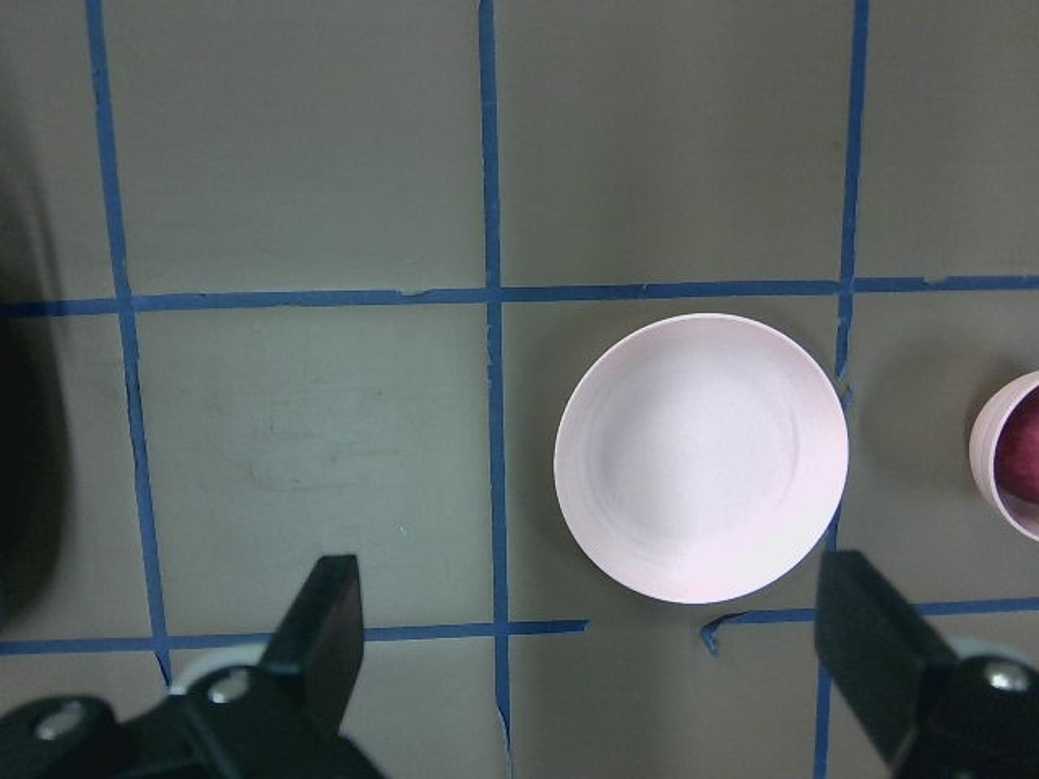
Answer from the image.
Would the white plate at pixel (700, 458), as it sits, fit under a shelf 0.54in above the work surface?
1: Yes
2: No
2
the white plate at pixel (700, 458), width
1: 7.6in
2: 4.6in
1
